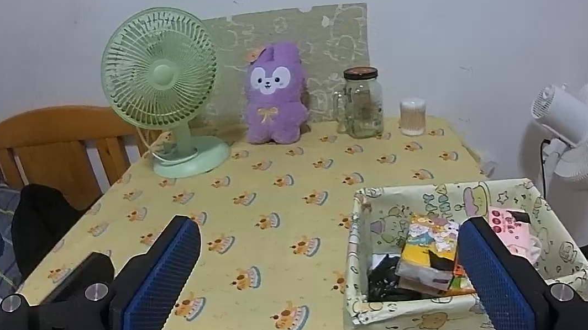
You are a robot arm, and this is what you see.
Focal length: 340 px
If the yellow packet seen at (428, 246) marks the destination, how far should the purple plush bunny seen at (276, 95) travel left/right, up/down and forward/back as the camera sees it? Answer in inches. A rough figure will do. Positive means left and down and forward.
(-8, 7, -17)

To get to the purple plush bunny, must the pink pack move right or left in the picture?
left

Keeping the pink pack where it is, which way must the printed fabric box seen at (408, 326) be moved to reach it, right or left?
right

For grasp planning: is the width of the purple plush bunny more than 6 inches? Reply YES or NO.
NO

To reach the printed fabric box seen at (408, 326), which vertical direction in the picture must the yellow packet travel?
down

